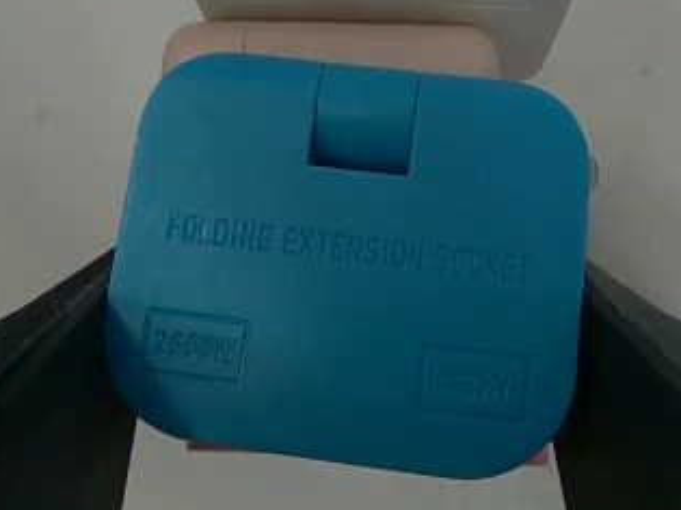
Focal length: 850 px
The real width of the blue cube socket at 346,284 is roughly 2.5 in.
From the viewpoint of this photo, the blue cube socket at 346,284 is 4.5 in away.
